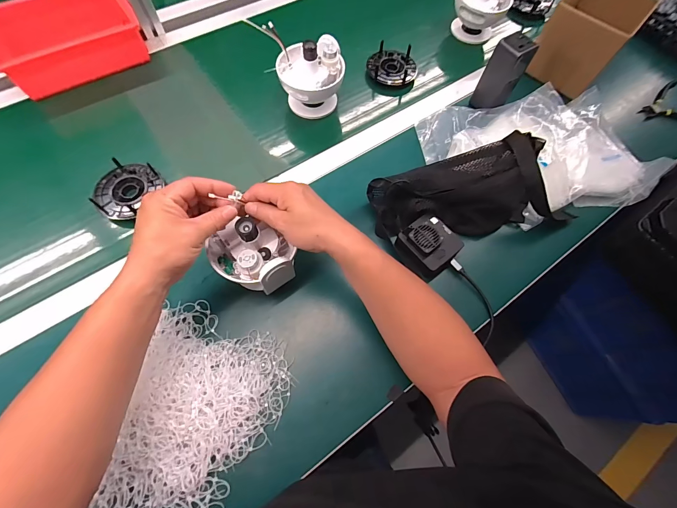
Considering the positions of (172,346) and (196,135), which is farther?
(196,135)

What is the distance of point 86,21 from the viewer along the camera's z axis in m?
0.635

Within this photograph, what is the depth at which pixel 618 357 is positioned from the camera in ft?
2.768

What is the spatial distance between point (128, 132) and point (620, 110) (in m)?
0.933

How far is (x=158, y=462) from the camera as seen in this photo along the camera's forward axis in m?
0.366

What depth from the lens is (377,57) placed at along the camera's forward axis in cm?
64.8

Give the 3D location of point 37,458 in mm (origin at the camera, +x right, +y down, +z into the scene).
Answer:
(-234, 160, 255)

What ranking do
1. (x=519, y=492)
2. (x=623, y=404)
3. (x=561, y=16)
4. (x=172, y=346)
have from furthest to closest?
1. (x=623, y=404)
2. (x=561, y=16)
3. (x=172, y=346)
4. (x=519, y=492)

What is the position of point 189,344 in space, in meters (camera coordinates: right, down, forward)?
(-0.192, 0.117, 0.420)

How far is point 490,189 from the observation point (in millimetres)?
466

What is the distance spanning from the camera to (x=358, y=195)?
1.766 feet

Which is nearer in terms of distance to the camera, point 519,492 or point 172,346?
point 519,492

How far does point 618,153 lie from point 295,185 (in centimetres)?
56.1

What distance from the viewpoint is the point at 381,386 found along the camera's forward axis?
433 mm

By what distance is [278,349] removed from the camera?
1.442 ft

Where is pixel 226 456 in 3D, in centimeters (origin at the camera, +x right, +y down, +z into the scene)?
(-13.2, 24.0, 38.3)

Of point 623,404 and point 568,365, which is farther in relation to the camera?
point 568,365

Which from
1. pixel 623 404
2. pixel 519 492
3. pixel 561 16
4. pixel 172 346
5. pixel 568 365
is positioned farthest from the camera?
pixel 568 365

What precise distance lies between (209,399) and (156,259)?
0.182m

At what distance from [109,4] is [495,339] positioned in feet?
4.318

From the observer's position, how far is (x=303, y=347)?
44.4cm

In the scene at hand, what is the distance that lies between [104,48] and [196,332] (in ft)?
1.832

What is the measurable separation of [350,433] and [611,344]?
2.647ft
